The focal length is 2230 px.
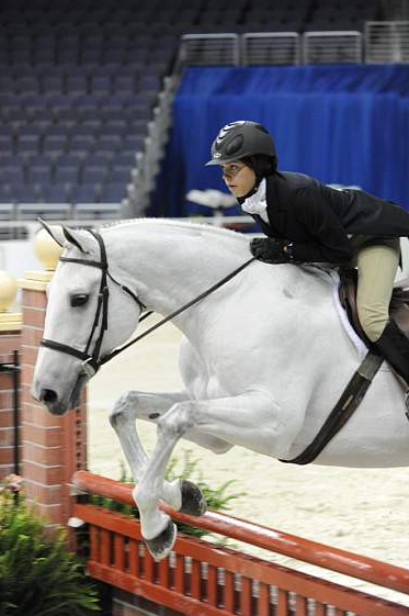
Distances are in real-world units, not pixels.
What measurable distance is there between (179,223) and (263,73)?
24518 mm

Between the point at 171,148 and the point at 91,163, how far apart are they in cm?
166

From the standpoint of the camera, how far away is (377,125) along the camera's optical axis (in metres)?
28.5

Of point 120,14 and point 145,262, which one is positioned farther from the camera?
point 120,14

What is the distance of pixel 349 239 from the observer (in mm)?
5934

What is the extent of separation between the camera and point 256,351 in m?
5.71

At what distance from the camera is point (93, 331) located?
578cm

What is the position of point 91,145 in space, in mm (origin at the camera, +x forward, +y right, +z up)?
(29885, -1512, 2172)

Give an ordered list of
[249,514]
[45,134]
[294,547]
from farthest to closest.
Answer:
[45,134] > [249,514] > [294,547]

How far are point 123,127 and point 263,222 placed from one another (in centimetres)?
2461

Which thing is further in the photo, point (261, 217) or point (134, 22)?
point (134, 22)

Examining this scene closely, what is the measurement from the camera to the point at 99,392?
15679mm

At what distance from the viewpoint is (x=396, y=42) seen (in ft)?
101

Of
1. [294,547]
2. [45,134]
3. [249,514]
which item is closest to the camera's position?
[294,547]

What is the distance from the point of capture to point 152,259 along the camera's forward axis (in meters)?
5.94

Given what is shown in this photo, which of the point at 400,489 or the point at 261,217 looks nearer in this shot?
the point at 261,217

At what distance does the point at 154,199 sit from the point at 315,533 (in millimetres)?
21817

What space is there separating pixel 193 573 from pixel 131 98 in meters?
24.9

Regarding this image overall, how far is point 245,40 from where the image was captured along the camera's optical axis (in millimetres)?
31685

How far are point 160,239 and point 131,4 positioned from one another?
98.7 ft

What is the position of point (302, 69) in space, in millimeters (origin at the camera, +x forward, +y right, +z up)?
(29994, 1311, 3197)

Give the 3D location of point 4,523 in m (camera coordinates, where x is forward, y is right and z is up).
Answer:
(6.88, -0.62, -0.66)

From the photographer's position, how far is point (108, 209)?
89.5 ft
